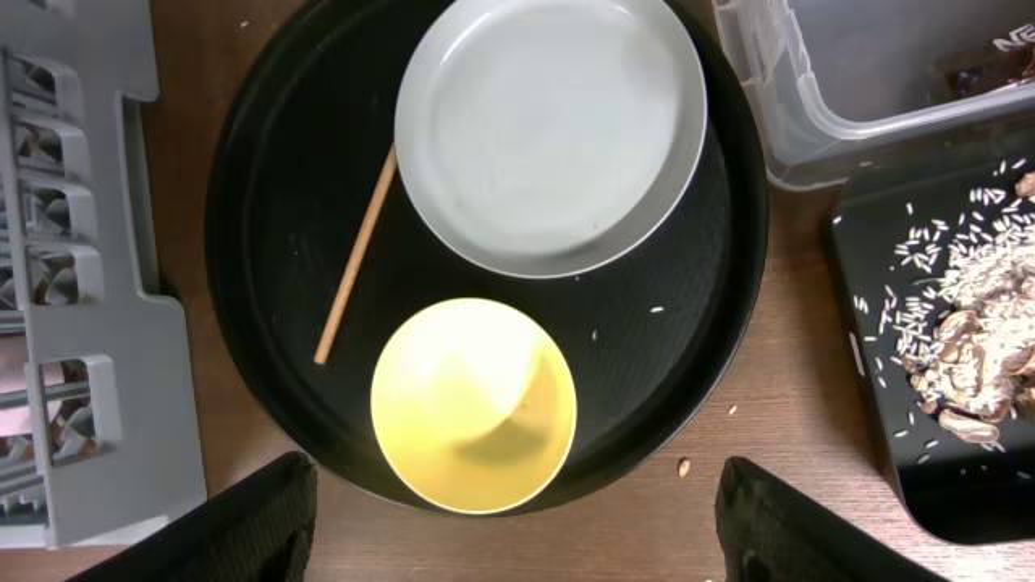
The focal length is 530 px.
### The white plate located at x=552, y=110 to the round black tray located at x=308, y=130, how far (centimeters)? Digits only.
17.3

### Would a ruler show the yellow bowl located at x=473, y=398 as wider than 20 cm? (yes/no)
No.

